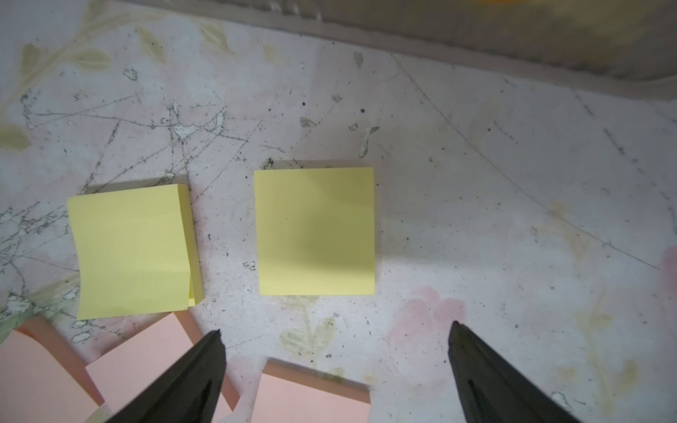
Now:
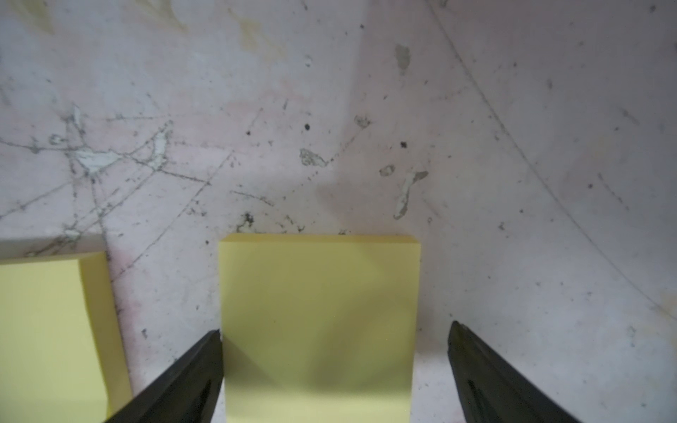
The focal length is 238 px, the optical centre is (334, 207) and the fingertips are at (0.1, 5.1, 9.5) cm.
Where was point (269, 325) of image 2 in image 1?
[284, 220]
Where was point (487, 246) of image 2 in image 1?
[422, 173]
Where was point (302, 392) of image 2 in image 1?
[302, 268]
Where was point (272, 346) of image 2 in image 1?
[284, 236]
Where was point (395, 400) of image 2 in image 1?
[365, 276]
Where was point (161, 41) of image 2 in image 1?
[221, 61]
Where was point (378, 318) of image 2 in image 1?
[350, 215]
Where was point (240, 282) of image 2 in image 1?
[266, 194]
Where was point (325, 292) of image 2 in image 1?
[317, 198]
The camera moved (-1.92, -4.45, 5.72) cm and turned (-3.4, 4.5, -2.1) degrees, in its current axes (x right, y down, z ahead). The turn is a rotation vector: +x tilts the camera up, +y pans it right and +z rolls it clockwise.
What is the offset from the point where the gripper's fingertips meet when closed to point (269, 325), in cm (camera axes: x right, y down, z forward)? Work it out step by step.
Match in image 1: (284, 220)
Lens distortion: small
Without the rotation = (284, 220) rotated by (3.4, -4.5, 2.1) degrees = (264, 204)
Parallax in y = 204 - 325 = -121 px
Pixels from centre = 204 - 207 = -3 px
Depth = (focal length × move down - pixels from centre × move ahead) / parallax = (238 × (-4.45) - (-3) × 5.72) / (-121) = (-1059.1 - (-17.16)) / (-121) = -1041.94 / (-121) = 8.6 cm
Right of the camera ≈ -2.4 cm
Down from the camera ≈ 4.0 cm
From the fingertips = (right, down, depth) - fingertips = (-2.4, 4.0, 8.6) - (0.1, 5.1, 9.5) = (-2.5, -1.1, -0.9) cm
Between the fingers? maybe
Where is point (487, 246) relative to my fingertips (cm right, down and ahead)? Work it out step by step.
Match in image 1: (422, 173)
Lens distortion: small
Without the rotation = (422, 173) rotated by (3.4, -4.5, 2.1) degrees = (403, 162)
Parallax in x = 403 - 487 = -84 px
Pixels from centre = 403 - 334 = 69 px
Depth = (focal length × move right - pixels from centre × move ahead) / parallax = (238 × (-1.92) - 69 × 5.72) / (-84) = (-456.96 - 394.68) / (-84) = -851.64 / (-84) = 10.1 cm
Right of the camera ≈ 6.5 cm
Down from the camera ≈ 1.5 cm
From the fingertips = (right, down, depth) - fingertips = (6.5, 1.5, 10.1) - (0.1, 5.1, 9.5) = (6.4, -3.6, 0.6) cm
Between the fingers? no
